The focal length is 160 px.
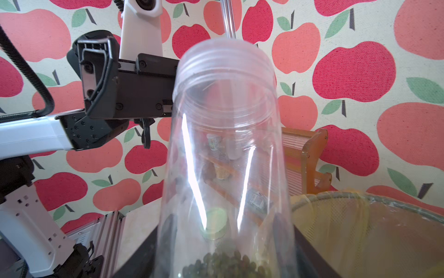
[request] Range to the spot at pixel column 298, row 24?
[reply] approx. 48.9 centimeters
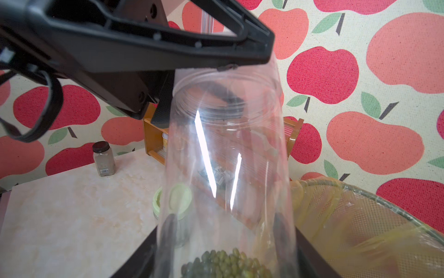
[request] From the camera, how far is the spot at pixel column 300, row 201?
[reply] approx. 24.4 centimeters
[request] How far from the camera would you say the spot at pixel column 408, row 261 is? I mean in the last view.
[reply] approx. 22.7 centimeters
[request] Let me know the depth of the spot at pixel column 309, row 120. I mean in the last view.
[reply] approx. 49.8 centimeters
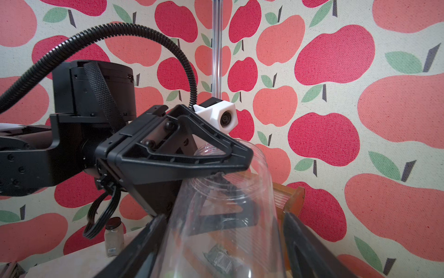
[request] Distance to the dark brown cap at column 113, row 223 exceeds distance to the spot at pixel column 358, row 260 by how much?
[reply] approx. 12.3 centimeters
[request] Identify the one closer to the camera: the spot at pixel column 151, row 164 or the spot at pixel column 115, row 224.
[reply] the spot at pixel column 151, row 164
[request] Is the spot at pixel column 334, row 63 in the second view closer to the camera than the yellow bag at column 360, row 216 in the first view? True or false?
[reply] false
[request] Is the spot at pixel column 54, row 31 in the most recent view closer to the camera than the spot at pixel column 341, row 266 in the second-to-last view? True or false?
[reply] false
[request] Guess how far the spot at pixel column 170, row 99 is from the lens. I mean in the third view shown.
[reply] approx. 70.4 centimeters
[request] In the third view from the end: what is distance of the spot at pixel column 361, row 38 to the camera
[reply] approx. 37.1 centimeters
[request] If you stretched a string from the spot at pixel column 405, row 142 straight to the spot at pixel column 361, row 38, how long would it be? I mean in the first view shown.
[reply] approx. 24.6 centimeters
